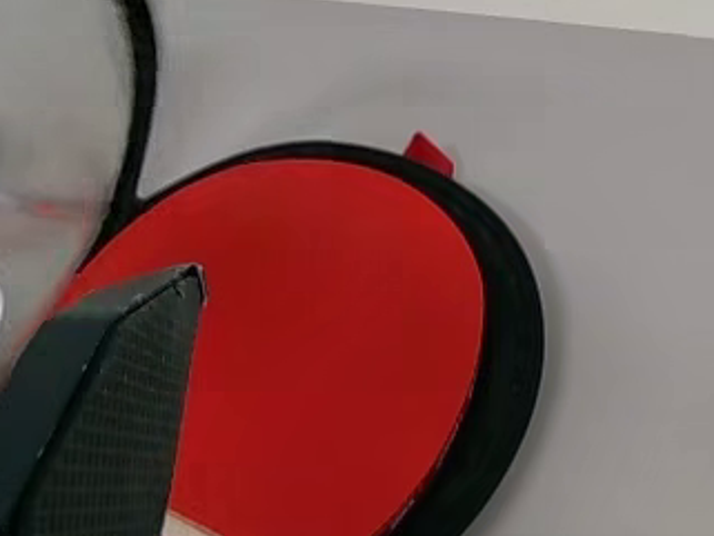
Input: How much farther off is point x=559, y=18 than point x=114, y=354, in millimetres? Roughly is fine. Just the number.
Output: 322
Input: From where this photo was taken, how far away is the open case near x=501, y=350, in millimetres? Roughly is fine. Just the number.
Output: 292
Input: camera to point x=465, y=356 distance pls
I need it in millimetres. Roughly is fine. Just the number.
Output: 288
